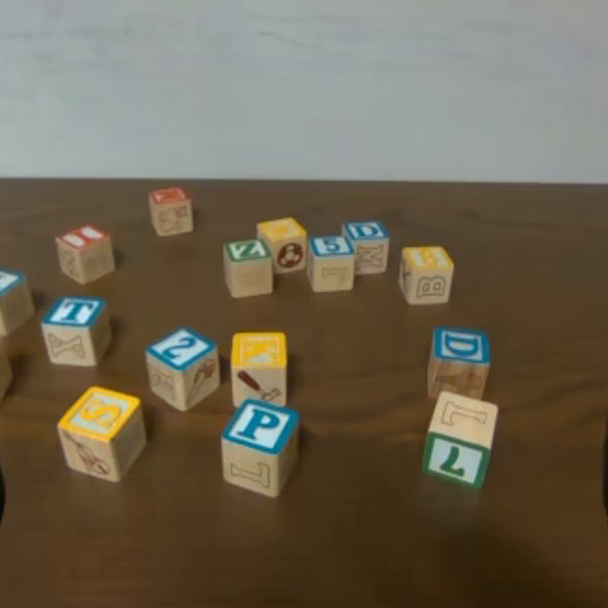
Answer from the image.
Consider two statements: the yellow-faced cube at x=424, y=272 is to the right of the patterned cube at x=181, y=357, and the yellow-faced cube at x=424, y=272 is to the left of the patterned cube at x=181, y=357. Which statement fails, the second claim or the first claim?
A: the first claim
B: the second claim

B

If this photo were flipped left to right, which half would the patterned cube at x=181, y=357 appear in, left or right?
A: right
B: left

A

Gust hitting the yellow-faced cube at x=424, y=272 on its outward-facing side: would it move left or right in the photo?
A: left
B: right

A

